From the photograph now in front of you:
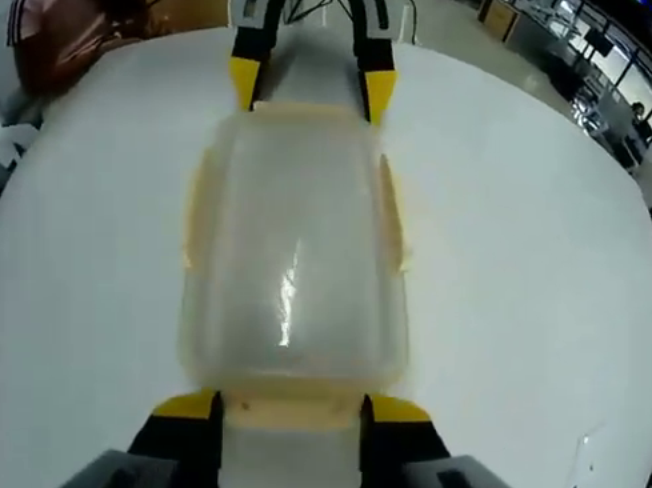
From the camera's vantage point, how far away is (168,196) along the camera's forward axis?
0.152 m

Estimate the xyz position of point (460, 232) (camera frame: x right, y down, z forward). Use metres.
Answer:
(0.090, -0.008, 0.171)

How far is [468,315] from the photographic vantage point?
0.487 ft

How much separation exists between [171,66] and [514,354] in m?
0.388

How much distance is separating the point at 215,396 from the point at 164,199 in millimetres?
122

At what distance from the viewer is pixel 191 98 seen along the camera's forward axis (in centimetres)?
19.4

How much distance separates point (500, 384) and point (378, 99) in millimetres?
200

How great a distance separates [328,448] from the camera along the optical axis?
0.109 m

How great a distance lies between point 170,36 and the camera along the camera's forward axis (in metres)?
0.254

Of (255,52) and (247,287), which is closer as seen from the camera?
(247,287)

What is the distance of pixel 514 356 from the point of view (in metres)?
0.142

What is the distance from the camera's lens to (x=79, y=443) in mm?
80

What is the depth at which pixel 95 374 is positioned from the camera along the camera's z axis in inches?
4.01

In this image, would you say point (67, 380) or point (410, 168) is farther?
point (410, 168)

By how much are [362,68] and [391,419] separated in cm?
19.3

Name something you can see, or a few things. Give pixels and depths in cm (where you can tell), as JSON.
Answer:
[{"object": "container", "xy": [295, 251], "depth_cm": 13.7}, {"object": "person", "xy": [80, 4]}]

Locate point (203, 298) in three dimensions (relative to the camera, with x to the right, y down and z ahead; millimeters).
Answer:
(-60, 27, 127)

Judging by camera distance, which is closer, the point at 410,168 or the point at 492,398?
the point at 492,398
